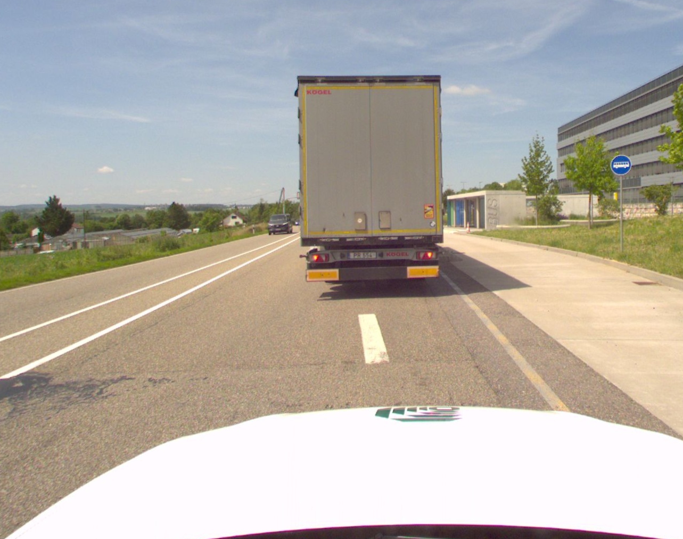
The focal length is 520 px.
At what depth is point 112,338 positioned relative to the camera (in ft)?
23.8

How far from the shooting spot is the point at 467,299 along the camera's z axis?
884 cm

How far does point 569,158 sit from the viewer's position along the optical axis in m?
24.6

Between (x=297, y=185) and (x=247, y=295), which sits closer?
(x=297, y=185)

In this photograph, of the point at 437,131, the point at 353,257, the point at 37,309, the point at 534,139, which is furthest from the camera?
the point at 534,139

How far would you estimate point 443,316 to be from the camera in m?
7.60

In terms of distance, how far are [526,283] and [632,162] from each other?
6.87 m

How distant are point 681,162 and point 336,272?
42.4ft

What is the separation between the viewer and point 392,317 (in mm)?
7582

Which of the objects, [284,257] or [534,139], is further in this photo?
[534,139]

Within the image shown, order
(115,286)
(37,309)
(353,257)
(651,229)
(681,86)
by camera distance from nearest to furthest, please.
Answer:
(353,257)
(37,309)
(115,286)
(681,86)
(651,229)

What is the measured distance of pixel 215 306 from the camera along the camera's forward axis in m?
9.54

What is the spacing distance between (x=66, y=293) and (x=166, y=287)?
2.14 metres

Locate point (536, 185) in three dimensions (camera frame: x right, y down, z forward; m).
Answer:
(12.70, -5.27, 31.57)

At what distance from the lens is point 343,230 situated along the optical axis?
907 cm

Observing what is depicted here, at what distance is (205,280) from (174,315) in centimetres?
496

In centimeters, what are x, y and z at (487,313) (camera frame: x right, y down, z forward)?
(217, 64, 747)

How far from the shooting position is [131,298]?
11037 mm

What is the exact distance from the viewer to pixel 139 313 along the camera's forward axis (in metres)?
9.15

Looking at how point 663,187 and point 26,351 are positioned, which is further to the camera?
point 663,187

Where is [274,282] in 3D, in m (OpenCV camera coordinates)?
(-1.47, 0.25, 12.43)

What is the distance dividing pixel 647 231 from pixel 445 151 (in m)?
12.9

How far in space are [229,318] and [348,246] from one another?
4.15m
